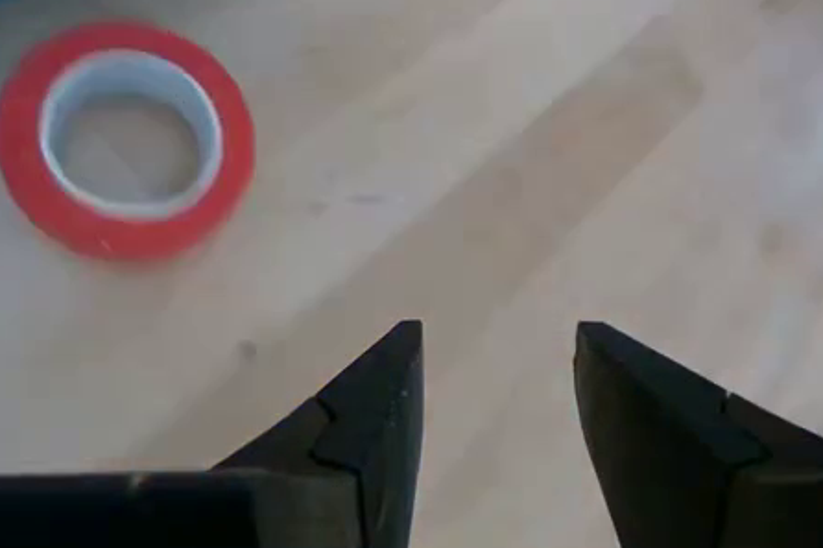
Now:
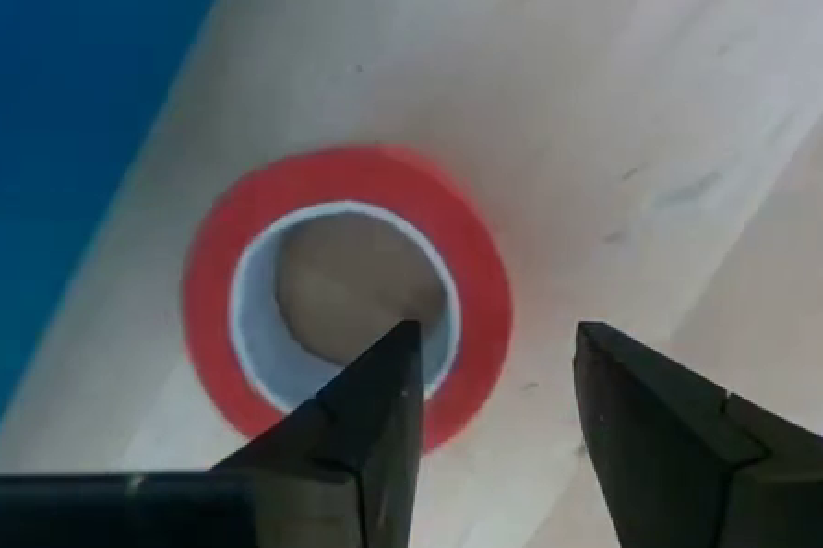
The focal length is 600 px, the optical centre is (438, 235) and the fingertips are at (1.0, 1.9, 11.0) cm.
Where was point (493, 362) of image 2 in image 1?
[219, 216]
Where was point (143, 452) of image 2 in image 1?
out of view
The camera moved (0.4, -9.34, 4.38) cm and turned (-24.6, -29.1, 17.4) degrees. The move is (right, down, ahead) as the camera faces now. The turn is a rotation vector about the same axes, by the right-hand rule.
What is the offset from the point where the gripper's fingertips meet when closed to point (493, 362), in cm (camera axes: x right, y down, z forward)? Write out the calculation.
In image 1: (219, 216)
Lens distortion: small
Corrected for the turn = (219, 216) rotated by (24.6, 29.1, -17.4) degrees = (491, -31)
Disparity in y = -31 - 362 = -393 px
Pixels from centre = -31 - 235 = -266 px
Depth = (focal length · move down - pixels from centre · move ahead) / disparity = (600 · (-9.34) - (-266) · 4.38) / (-393) = (-5604 - (-1165.08)) / (-393) = -4438.92 / (-393) = 11.3 cm
Right of the camera = (x - centre x) · depth / focal length = (493 - 438) · 11.3 / 600 = 1.0 cm
Down from the camera = (y - centre y) · depth / focal length = (362 - 235) · 11.3 / 600 = 2.4 cm
From the fingertips = (right, down, depth) - fingertips = (1.0, 2.4, 11.3) - (1.0, 1.9, 11.0) = (0.0, 0.5, 0.3) cm
Is that point where the fingertips would close? yes
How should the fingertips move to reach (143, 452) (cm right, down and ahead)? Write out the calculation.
In image 1: out of view, so can't triangulate
Depth ≈ 13.9 cm
Right of the camera = (x - centre x) · depth / focal length = (143 - 438) · 13.9 / 600 = -6.8 cm
Down from the camera = (y - centre y) · depth / focal length = (452 - 235) · 13.9 / 600 = 5.0 cm
From the fingertips = (right, down, depth) - fingertips = (-6.8, 5.0, 13.9) - (1.0, 1.9, 11.0) = (-7.8, 3.1, 2.9) cm
Is that point where the fingertips would close? no
